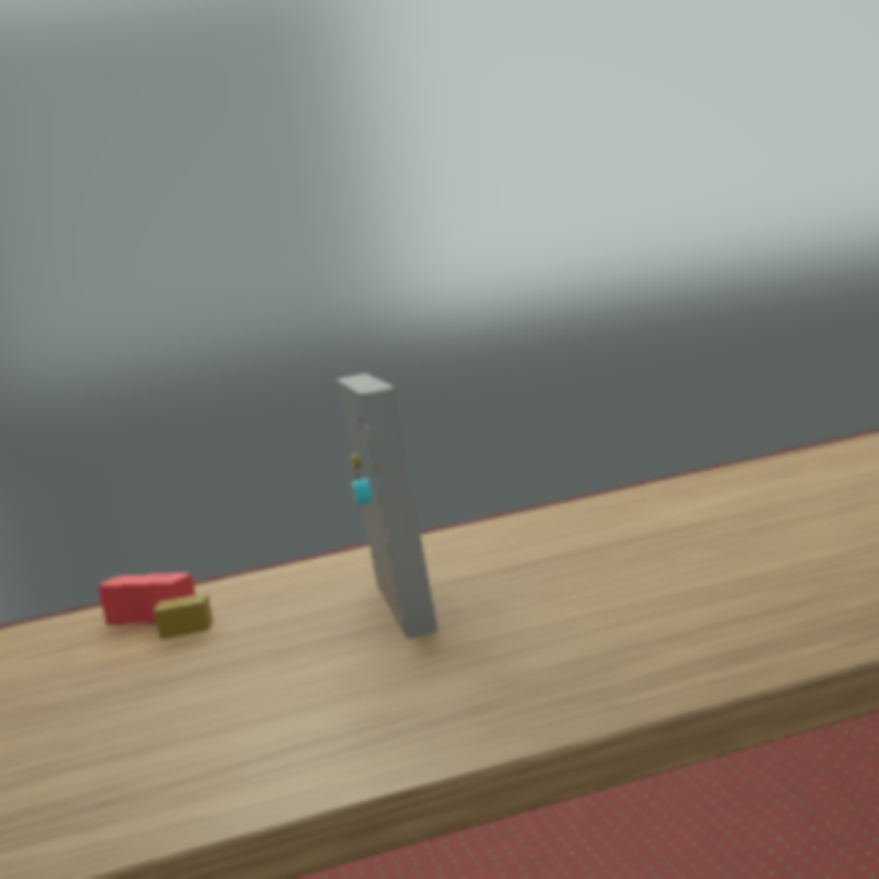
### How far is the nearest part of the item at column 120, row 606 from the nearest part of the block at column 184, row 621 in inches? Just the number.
0.6

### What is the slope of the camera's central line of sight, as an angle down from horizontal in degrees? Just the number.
7

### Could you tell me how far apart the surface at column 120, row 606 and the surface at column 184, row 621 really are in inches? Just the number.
4.1

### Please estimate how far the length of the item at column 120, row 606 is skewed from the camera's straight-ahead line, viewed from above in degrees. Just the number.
59

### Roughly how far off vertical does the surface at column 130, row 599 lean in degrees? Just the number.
0

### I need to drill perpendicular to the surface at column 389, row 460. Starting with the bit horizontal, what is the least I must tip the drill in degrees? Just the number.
0

